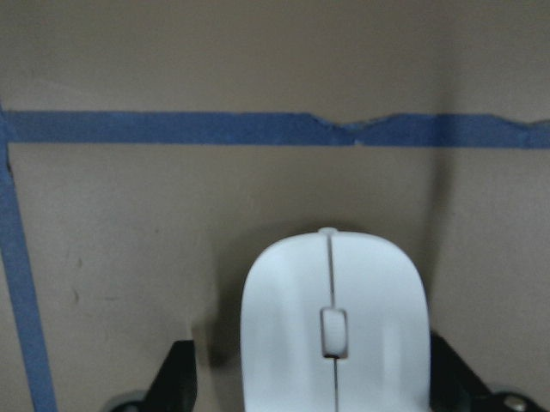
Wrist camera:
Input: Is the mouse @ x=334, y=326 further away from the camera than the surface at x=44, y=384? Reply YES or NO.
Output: NO.
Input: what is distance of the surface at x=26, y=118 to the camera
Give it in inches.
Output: 5.0 inches.
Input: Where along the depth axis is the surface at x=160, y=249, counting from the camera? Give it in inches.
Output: 5.4 inches.
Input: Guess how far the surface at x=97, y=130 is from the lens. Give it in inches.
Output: 5.0 inches.
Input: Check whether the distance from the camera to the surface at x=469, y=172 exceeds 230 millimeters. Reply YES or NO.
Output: NO.
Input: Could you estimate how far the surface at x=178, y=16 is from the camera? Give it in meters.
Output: 0.116 meters.
